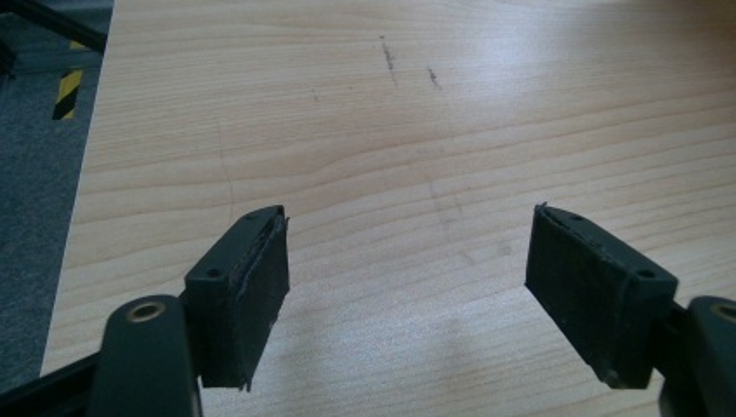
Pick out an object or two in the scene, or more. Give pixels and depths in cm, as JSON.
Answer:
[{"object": "yellow-black striped strip", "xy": [68, 92], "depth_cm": 100.6}]

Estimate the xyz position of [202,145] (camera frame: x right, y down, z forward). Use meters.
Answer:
(-0.073, -0.028, 0.166)

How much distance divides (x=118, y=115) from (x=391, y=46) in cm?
13.9

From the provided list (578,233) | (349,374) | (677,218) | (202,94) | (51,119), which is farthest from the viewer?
(51,119)

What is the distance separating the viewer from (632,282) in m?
0.07

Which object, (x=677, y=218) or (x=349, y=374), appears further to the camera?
(x=677, y=218)

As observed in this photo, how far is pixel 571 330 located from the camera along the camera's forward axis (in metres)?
0.08

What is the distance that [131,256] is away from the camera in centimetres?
13.8

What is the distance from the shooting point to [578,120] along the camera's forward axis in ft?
0.59

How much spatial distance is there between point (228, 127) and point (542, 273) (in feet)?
0.47

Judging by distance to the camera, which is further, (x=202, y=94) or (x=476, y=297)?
(x=202, y=94)

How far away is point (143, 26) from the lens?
20.4 centimetres

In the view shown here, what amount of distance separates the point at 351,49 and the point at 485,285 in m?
0.14

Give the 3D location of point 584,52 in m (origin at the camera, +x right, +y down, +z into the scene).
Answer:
(0.119, -0.086, 0.207)

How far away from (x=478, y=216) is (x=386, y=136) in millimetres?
55

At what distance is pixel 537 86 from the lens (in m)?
0.19

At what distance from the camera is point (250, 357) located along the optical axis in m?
0.07

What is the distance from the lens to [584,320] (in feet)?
0.26
